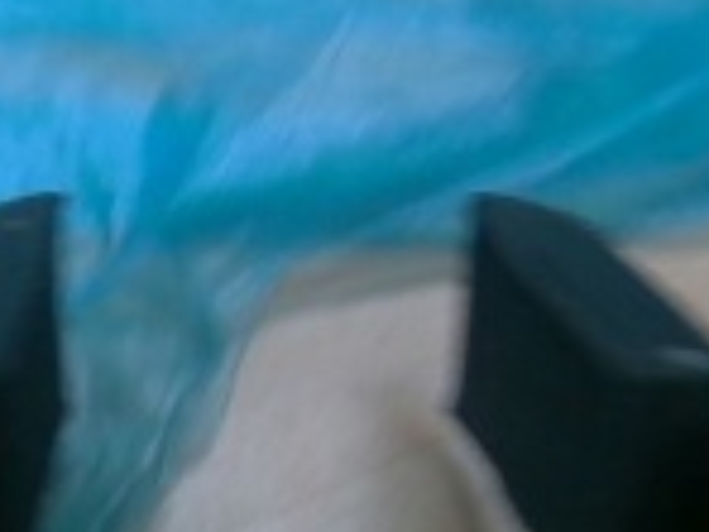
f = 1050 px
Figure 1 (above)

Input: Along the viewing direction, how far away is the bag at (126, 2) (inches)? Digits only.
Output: 5.4
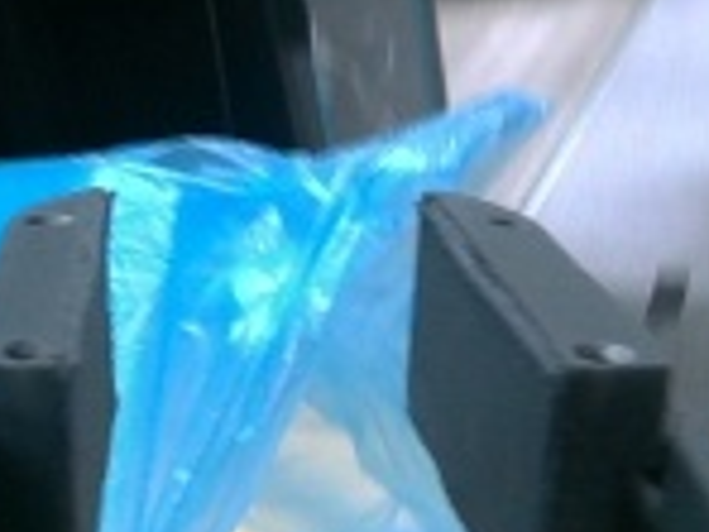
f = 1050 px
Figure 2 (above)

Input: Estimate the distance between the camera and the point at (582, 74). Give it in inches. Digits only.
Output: 101.3
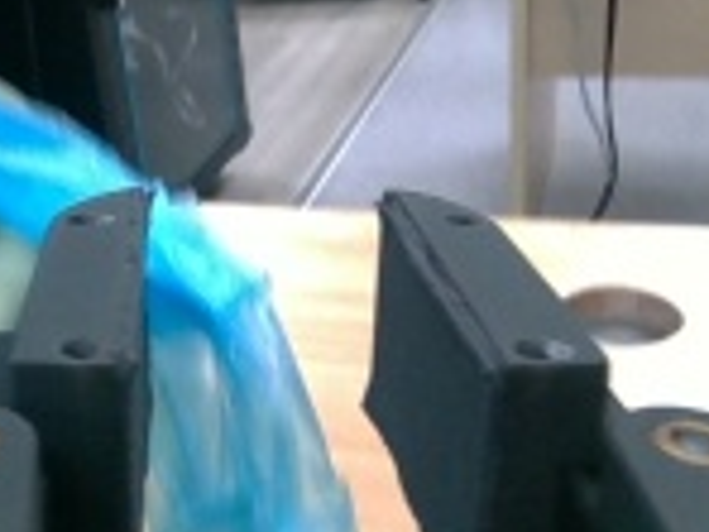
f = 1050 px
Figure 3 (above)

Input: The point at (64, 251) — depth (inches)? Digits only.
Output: 3.5
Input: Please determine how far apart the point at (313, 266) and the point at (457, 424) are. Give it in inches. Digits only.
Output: 17.1
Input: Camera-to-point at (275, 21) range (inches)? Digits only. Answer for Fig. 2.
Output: 56.5
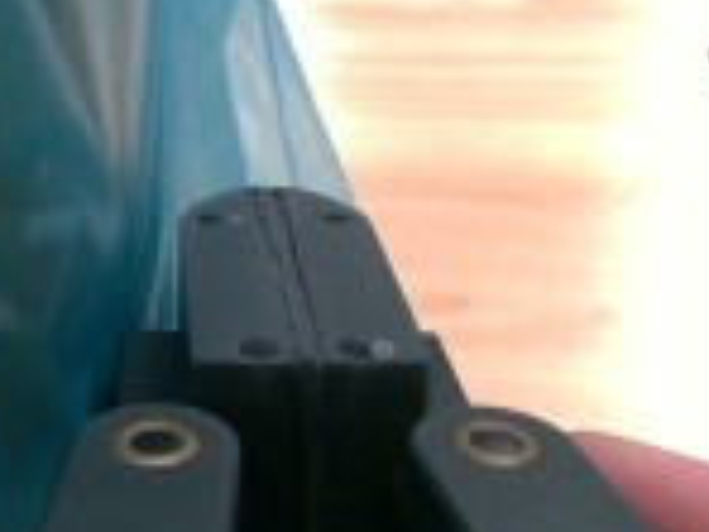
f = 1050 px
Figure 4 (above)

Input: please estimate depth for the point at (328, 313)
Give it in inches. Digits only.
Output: 3.5
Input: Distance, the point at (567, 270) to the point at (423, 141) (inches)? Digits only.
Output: 3.5
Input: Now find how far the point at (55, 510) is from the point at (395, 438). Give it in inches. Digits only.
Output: 1.2
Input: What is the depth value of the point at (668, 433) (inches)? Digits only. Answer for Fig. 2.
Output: 3.0
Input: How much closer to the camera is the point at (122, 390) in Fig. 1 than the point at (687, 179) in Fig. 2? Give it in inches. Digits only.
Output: 76.1
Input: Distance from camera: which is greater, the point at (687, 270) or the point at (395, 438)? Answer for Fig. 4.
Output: point at (687, 270)
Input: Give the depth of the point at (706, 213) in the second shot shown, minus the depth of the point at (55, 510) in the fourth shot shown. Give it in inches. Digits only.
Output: 73.9
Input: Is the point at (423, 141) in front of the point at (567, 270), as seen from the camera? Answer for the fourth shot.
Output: no
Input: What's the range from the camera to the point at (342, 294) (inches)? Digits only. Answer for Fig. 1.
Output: 5.0
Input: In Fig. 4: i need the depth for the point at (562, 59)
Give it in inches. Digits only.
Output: 15.8
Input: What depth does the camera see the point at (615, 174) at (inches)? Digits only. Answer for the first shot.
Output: 5.1
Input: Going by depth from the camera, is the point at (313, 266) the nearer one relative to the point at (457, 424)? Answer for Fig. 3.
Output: no
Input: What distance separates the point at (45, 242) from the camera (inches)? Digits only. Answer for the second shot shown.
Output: 3.5
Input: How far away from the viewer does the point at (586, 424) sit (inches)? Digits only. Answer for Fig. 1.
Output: 3.0
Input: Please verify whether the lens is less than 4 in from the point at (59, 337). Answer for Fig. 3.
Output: yes
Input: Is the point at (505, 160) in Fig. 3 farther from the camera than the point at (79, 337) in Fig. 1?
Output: yes
